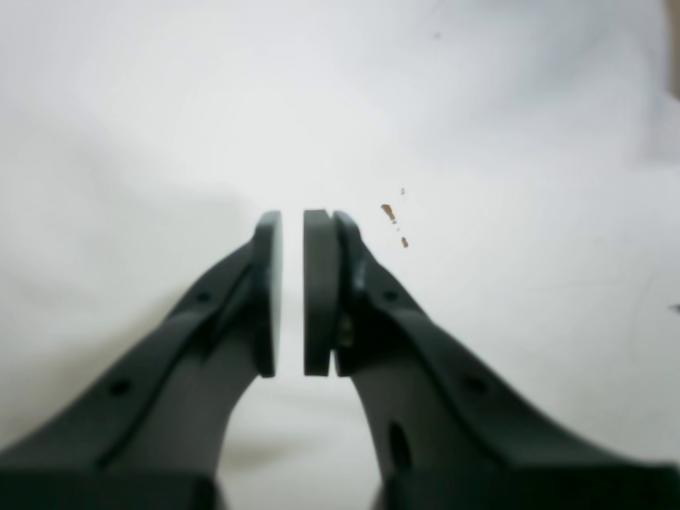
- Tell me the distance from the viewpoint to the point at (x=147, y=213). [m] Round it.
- 0.23 m.
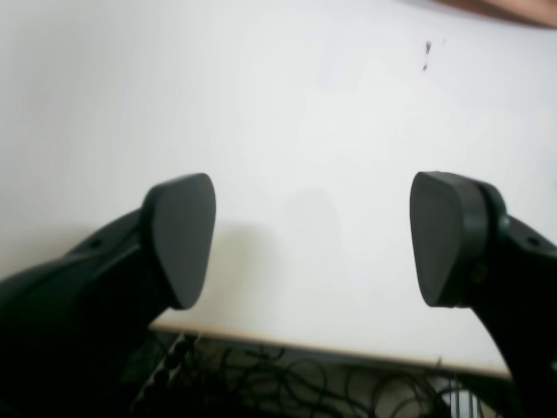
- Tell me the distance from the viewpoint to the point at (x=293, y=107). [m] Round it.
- 0.21 m.
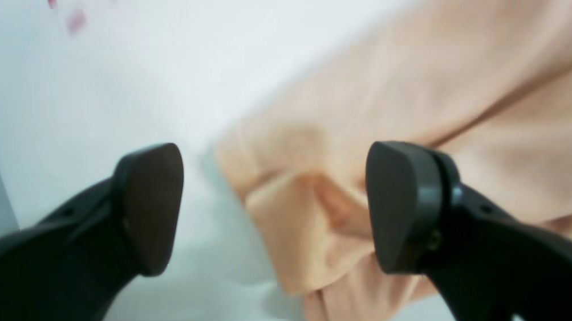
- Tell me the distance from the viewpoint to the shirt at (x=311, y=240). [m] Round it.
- 0.20 m.
